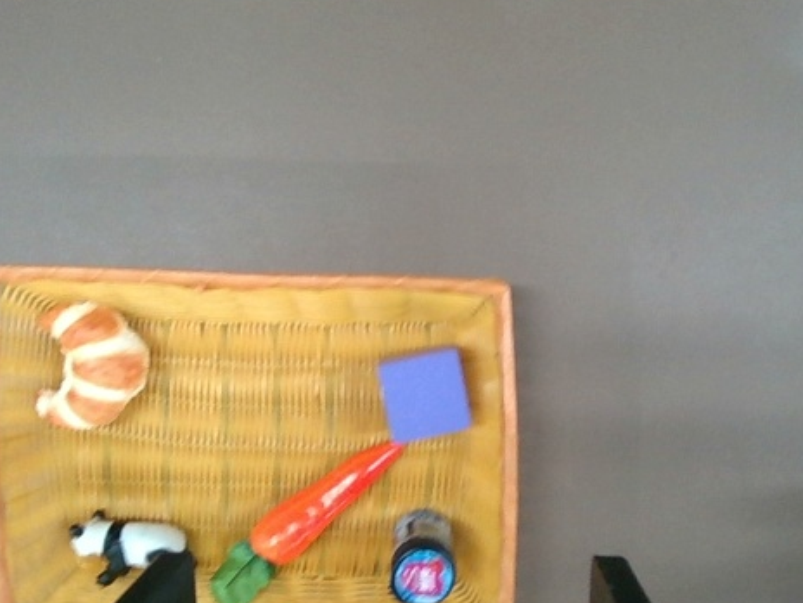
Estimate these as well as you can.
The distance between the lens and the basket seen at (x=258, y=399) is 55.8 cm.
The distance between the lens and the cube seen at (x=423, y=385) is 50.1 cm.
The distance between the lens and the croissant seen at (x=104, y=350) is 50.4 cm.
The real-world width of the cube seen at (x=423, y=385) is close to 5.9 cm.
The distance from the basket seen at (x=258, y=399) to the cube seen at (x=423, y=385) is 15.0 cm.
